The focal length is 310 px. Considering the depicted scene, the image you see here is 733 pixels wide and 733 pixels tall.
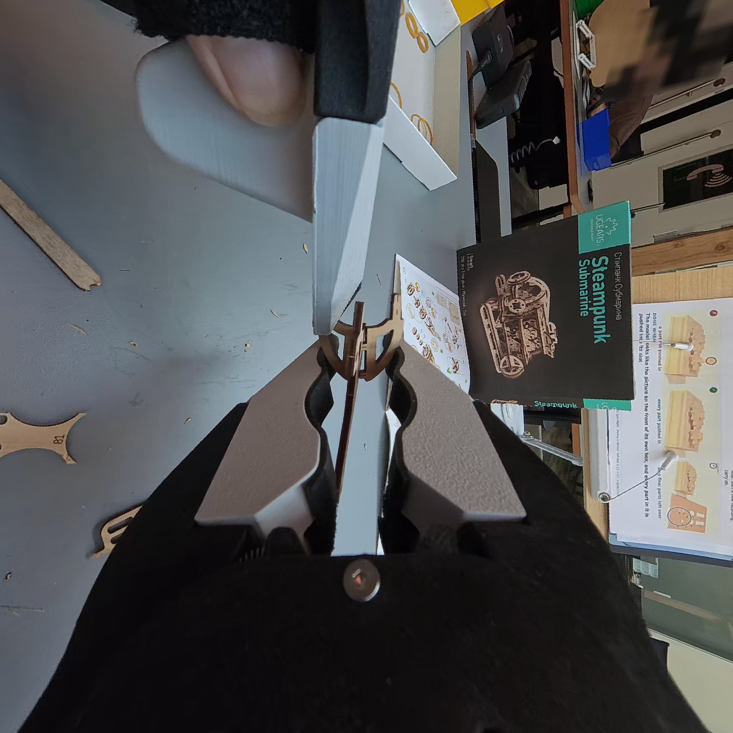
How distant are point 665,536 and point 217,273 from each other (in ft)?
1.80

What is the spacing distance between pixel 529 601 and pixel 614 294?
0.34m

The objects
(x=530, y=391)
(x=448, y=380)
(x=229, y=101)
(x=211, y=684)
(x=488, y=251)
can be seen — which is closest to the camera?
(x=211, y=684)

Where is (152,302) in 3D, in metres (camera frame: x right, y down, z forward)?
(-0.104, -0.031, 0.150)

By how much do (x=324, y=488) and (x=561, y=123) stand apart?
6.697ft

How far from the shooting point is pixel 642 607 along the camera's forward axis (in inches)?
137.64

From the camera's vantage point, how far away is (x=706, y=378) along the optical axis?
350 mm

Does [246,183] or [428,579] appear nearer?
[428,579]

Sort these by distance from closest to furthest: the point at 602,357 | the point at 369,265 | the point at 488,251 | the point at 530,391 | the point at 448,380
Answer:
the point at 448,380 < the point at 369,265 < the point at 602,357 < the point at 530,391 < the point at 488,251

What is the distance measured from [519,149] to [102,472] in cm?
200.8

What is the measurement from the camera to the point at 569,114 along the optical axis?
4.483 feet

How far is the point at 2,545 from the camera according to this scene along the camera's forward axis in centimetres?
11.3

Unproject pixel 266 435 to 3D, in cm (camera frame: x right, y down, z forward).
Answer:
(-2.7, 1.9, 8.3)

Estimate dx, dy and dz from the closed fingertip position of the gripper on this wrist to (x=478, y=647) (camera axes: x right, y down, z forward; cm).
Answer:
(1.7, 5.3, -11.0)

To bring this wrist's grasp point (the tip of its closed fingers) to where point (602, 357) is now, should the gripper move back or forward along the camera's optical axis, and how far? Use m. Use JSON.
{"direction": "forward", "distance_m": 0.151}

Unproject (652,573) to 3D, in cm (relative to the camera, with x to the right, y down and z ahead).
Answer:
(323.3, 234.3, 347.9)

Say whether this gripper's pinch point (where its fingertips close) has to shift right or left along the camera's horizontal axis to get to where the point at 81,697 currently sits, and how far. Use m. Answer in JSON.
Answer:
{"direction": "left", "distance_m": 0.037}

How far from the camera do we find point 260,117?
0.235ft

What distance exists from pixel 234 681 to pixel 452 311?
1.234 ft

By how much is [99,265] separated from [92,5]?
114mm

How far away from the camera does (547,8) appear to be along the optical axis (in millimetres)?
1581

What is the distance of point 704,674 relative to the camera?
123.61 inches

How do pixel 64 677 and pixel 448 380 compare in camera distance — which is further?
pixel 448 380

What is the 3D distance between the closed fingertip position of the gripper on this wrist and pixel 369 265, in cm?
14.1

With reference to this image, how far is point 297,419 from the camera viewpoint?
0.288 ft

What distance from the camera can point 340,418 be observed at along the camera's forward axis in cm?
24.2

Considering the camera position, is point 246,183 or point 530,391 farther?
point 530,391
